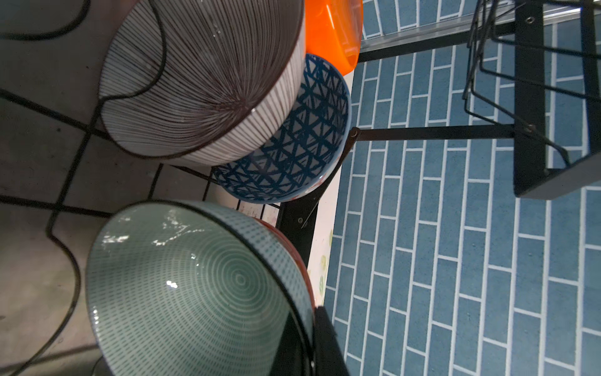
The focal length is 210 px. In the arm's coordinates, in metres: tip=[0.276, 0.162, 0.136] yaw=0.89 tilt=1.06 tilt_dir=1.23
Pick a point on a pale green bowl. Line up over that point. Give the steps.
Pale green bowl: pixel (195, 292)
Where the gripper would land: (202, 274)
Error right in the picture ≈ -0.003 m
Error up in the picture ≈ -0.012 m
Picture right, in the arm's axes = (cos(yaw), sin(yaw)) = (cos(0.89), sin(0.89)) = (0.629, 0.777)
Picture up, in the arm's axes = (-sin(yaw), cos(yaw)) = (-0.777, 0.629)
Move = error right * picture right + error up * picture up = -0.003 * (0.629, 0.777) + (-0.012) * (-0.777, 0.629) = (0.007, -0.010) m
Goal = tip + move = (0.276, 0.162) + (0.007, -0.010) = (0.283, 0.152) m
Distance to move = sqrt(0.007^2 + (-0.010)^2) = 0.012 m
Lined up to begin with (within 0.02 m)? 0.012 < 0.02, so yes
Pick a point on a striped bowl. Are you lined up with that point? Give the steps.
Striped bowl: pixel (201, 81)
Where the gripper would land: (202, 274)
Error right in the picture ≈ 0.022 m
Error up in the picture ≈ 0.112 m
Picture right, in the arm's axes = (cos(yaw), sin(yaw)) = (cos(0.89), sin(0.89)) = (0.629, 0.777)
Picture up, in the arm's axes = (-sin(yaw), cos(yaw)) = (-0.777, 0.629)
Move = error right * picture right + error up * picture up = 0.022 * (0.629, 0.777) + 0.112 * (-0.777, 0.629) = (-0.073, 0.088) m
Goal = tip + move = (0.276, 0.162) + (-0.073, 0.088) = (0.203, 0.250) m
Distance to move = sqrt((-0.073)^2 + 0.088^2) = 0.114 m
Lined up (within 0.02 m)? 0.114 >= 0.02, so no
